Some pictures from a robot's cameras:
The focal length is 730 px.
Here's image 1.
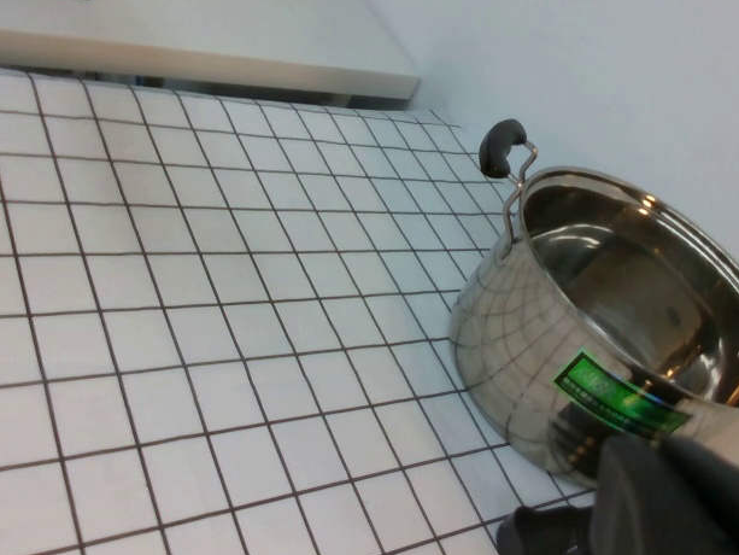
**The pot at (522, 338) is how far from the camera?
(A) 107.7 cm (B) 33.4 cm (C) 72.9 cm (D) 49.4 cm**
D

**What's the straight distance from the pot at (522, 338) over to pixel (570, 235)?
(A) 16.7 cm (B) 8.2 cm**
A

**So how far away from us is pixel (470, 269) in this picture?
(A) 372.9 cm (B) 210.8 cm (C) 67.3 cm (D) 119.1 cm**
C

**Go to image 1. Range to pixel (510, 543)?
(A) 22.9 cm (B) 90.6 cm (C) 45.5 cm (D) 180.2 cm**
C

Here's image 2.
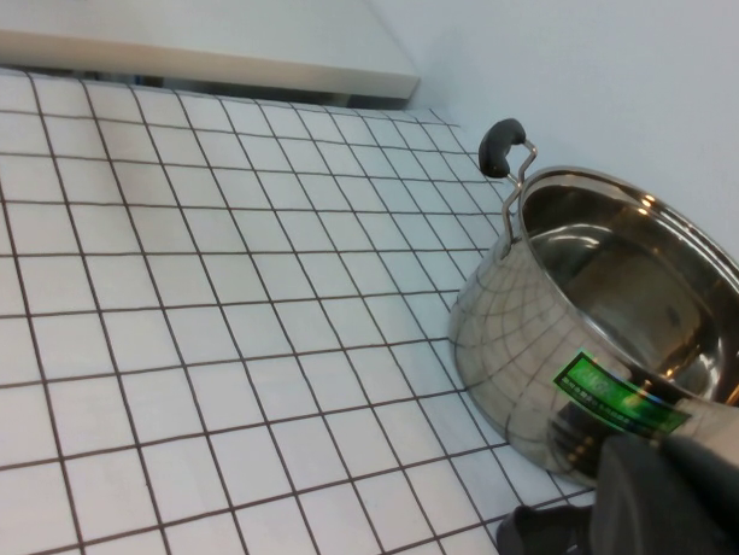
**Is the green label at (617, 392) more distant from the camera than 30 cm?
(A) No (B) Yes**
B

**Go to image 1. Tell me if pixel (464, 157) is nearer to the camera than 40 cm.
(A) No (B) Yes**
A

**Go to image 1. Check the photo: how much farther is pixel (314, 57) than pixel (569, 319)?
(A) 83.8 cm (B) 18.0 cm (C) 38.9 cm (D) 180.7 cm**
C

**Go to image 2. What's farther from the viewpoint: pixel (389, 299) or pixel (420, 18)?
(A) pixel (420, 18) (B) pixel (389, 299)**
A

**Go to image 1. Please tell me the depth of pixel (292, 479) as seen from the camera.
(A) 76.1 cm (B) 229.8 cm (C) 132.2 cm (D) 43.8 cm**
D

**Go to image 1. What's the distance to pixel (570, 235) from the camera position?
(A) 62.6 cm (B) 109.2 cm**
A

